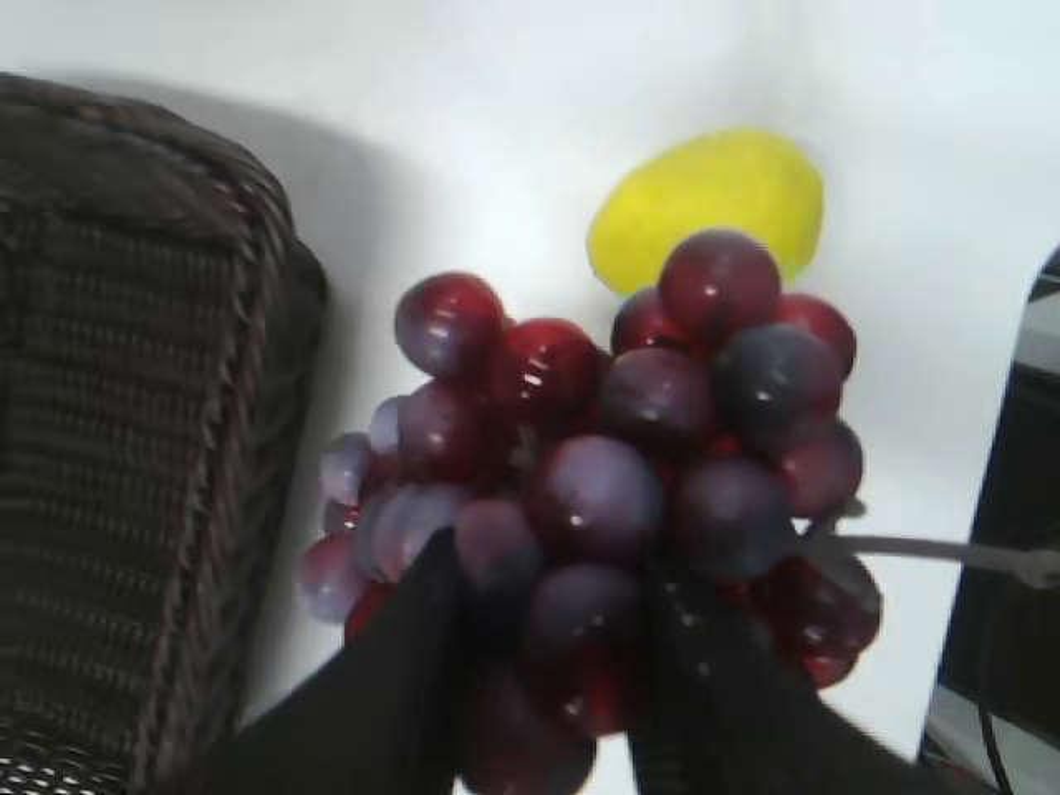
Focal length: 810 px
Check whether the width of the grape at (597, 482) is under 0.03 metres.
Yes.
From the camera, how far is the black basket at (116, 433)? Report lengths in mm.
It's roughly 385 millimetres from the lens.
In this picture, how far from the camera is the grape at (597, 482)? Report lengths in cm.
Close to 10.2 centimetres.
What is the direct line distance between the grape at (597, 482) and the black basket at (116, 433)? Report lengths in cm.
About 34.9 centimetres apart.
